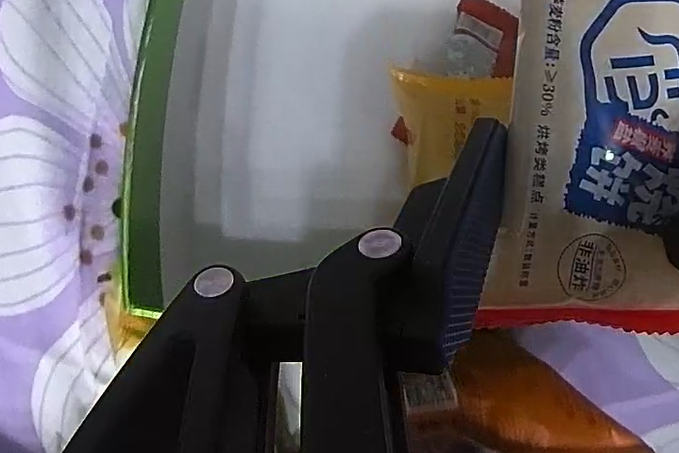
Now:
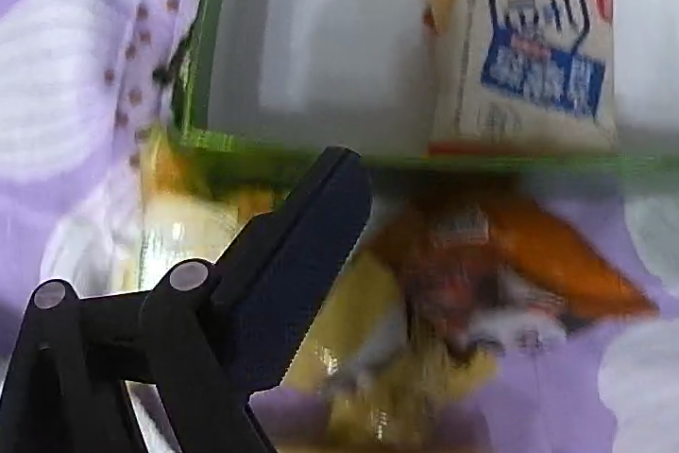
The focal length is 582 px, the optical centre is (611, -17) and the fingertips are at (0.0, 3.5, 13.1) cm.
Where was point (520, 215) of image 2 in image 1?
[495, 373]
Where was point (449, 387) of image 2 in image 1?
out of view
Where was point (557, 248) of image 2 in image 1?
[536, 405]
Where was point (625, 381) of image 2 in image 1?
out of view
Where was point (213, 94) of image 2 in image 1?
[165, 232]
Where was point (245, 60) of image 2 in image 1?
[204, 185]
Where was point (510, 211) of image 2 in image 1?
[483, 370]
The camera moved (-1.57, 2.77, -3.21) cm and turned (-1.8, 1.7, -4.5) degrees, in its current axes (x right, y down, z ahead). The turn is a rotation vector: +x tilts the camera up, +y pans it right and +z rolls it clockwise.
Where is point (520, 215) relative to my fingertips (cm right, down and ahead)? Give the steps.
Same point in image 1: (495, 373)
Lens distortion: too large to triangulate
Depth by eye ~ 16.3 cm
Right of the camera ~ -2.7 cm
Down from the camera ~ 6.9 cm
From the fingertips = (right, down, depth) - fingertips = (-2.7, 6.9, 16.3) - (0.0, 3.5, 13.1) = (-2.7, 3.4, 3.2) cm
Is that point where the fingertips would close? no
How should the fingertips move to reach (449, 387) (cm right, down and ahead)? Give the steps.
Same point in image 1: out of view, so can't triangulate
Depth by eye ~ 14.7 cm
Right of the camera ~ -5.1 cm
Down from the camera ~ 12.8 cm
From the fingertips = (right, down, depth) - fingertips = (-5.1, 12.8, 14.7) - (0.0, 3.5, 13.1) = (-5.1, 9.3, 1.6) cm
Is that point where the fingertips would close? no
